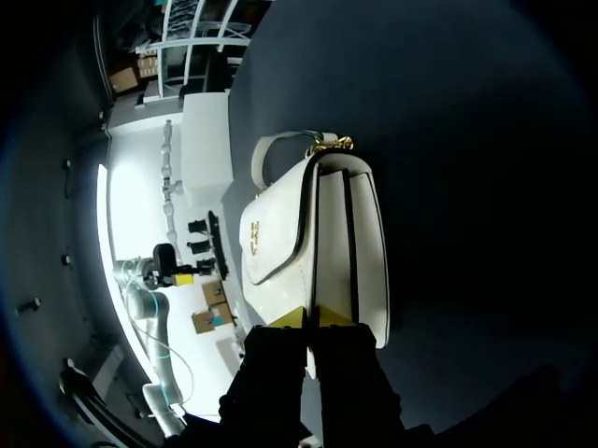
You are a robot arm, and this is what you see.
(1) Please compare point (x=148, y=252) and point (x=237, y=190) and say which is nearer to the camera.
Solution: point (x=237, y=190)
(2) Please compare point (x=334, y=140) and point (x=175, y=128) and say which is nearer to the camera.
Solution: point (x=334, y=140)
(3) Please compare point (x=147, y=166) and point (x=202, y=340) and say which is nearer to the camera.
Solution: point (x=147, y=166)
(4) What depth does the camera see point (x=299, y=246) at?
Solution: 0.11m
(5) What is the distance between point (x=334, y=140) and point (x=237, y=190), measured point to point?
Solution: 0.39m
